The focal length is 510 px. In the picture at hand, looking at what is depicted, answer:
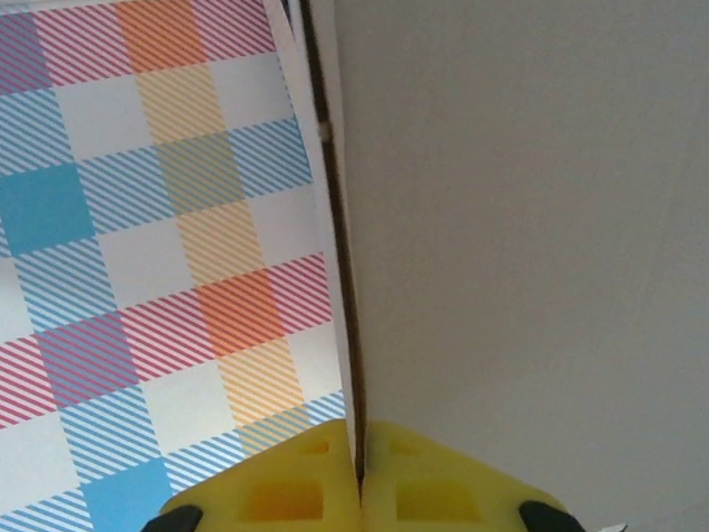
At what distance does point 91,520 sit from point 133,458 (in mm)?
76

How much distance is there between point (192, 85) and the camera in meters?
0.61

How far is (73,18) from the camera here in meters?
0.57

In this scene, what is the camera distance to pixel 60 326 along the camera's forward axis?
1.834ft

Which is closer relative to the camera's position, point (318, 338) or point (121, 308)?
point (121, 308)

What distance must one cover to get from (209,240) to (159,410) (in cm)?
20.3

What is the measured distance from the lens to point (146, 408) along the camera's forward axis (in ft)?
1.91

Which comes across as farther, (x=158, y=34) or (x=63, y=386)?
(x=158, y=34)

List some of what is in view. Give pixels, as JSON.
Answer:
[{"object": "box", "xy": [551, 202]}]

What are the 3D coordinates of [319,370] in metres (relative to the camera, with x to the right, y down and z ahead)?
(-0.043, 0.131, 0.644)

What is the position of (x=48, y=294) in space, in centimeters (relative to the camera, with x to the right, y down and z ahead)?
(-33.6, 3.1, 55.7)

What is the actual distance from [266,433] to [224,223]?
25.9 cm

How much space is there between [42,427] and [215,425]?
0.600ft

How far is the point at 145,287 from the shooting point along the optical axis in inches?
23.11

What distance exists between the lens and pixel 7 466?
0.54 meters

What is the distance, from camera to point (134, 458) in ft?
1.89

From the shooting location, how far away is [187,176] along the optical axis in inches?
23.87
